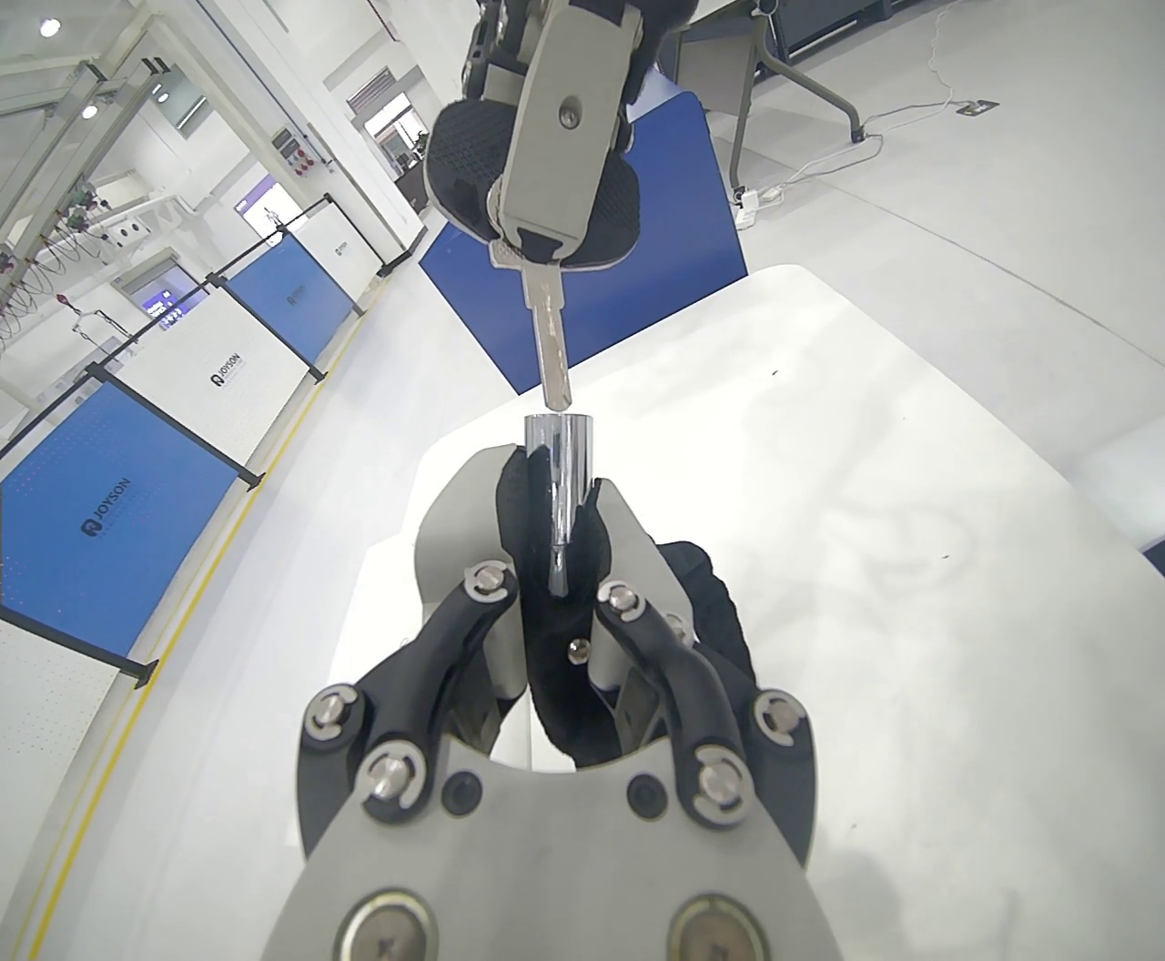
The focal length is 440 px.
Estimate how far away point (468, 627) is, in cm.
7.9
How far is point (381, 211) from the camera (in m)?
5.206
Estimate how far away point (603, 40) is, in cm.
8.7
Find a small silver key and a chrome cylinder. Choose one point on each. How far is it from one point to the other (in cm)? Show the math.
Small silver key: pixel (540, 278), depth ≈ 11.0 cm
Chrome cylinder: pixel (556, 441), depth ≈ 11.6 cm
Difference in the image plane ≈ 4.1 cm
Depth difference = 11.6 - 11.0 = 0.6 cm
Total distance = √(difference in the image plane² + depth difference²) = √(4.1² + 0.6²) = 4.1 cm
